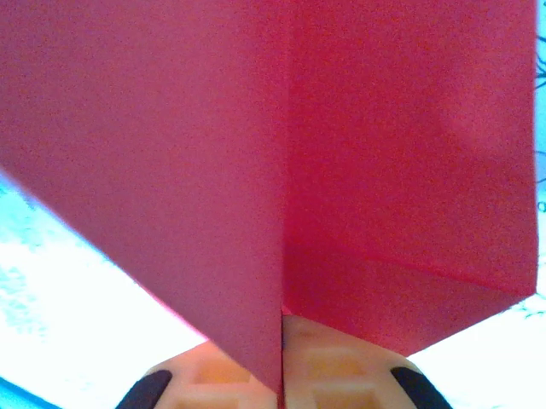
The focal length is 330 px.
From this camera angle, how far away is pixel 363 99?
0.308 ft

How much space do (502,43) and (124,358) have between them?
0.714 feet

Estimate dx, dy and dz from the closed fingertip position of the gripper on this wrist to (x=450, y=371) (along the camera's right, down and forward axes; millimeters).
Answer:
(63, 26, 28)

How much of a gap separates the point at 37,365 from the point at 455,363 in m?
0.256

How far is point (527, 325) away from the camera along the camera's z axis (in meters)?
0.105

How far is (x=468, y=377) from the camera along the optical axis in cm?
12.0

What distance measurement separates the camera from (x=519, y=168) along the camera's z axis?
89 millimetres

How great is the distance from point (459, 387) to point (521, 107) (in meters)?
0.101

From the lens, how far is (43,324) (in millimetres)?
201

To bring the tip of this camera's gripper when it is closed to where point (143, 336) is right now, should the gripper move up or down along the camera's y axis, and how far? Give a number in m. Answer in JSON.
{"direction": "down", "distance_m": 0.033}

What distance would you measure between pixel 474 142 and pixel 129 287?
0.510 feet

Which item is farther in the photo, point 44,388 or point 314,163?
point 44,388

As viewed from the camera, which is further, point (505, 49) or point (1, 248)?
point (1, 248)

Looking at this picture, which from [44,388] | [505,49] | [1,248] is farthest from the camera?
[44,388]

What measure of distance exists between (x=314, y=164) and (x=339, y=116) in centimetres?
1.5

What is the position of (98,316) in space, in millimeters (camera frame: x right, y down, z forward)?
(-96, 61, 179)

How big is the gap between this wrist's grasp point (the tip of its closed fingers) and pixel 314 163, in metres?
0.049

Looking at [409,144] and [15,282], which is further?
[15,282]

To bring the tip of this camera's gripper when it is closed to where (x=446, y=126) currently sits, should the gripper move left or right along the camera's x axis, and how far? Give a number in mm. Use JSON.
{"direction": "right", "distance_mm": 46}

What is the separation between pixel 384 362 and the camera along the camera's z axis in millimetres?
64

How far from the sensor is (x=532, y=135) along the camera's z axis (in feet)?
0.283

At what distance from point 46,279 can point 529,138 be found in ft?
0.733

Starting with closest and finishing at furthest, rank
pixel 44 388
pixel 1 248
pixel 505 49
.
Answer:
pixel 505 49 → pixel 1 248 → pixel 44 388

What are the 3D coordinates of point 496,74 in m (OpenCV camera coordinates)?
(0.056, -0.033, 0.084)

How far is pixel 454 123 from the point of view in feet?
0.295

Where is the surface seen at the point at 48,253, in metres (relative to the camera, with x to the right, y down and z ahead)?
(-0.119, 0.026, 0.172)

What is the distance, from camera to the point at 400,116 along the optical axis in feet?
0.307
